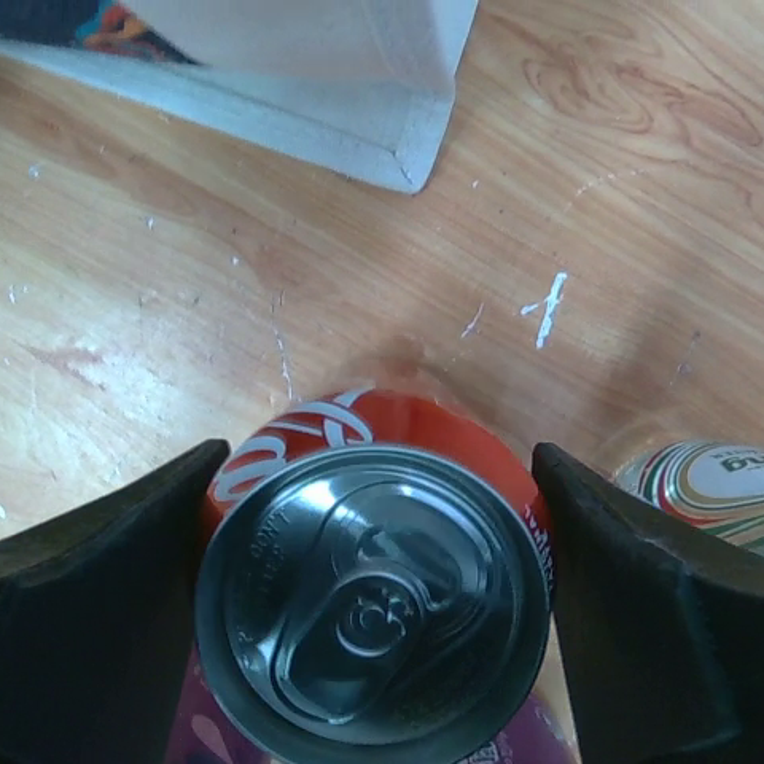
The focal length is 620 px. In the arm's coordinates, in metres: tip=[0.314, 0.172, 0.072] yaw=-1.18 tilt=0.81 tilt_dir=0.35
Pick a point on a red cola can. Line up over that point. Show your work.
Red cola can: pixel (379, 621)
Spot straight below the gripper: (379, 459)
Error right in the picture ≈ -0.001 m
Error up in the picture ≈ -0.016 m
Picture right, in the arm's axes = (cos(yaw), sin(yaw)) = (cos(-1.18), sin(-1.18)) = (0.381, -0.925)
Picture up, in the arm's axes = (-sin(yaw), cos(yaw)) = (0.925, 0.381)
Move = error right × picture right + error up × picture up = -0.001 × (0.381, -0.925) + (-0.016) × (0.925, 0.381) = (-0.015, -0.005) m
Target = tip + move = (0.314, 0.172) + (-0.015, -0.005) = (0.299, 0.167) m
Distance to move = √((-0.015)² + (-0.005)²) = 0.016 m
Already lined up (within 0.02 m)? 0.016 < 0.02, so yes
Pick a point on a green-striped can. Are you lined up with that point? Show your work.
Green-striped can: pixel (745, 494)
Spot straight below the gripper: (379, 459)
Error right in the picture ≈ 0.086 m
Error up in the picture ≈ -0.007 m
Picture right, in the arm's axes = (cos(yaw), sin(yaw)) = (cos(-1.18), sin(-1.18)) = (0.381, -0.925)
Picture up, in the arm's axes = (-sin(yaw), cos(yaw)) = (0.925, 0.381)
Move = error right × picture right + error up × picture up = 0.086 × (0.381, -0.925) + (-0.007) × (0.925, 0.381) = (0.026, -0.082) m
Target = tip + move = (0.314, 0.172) + (0.026, -0.082) = (0.340, 0.090) m
Distance to move = √(0.026² + (-0.082)²) = 0.086 m
Lined up (within 0.02 m)? 0.086 ≥ 0.02, so no
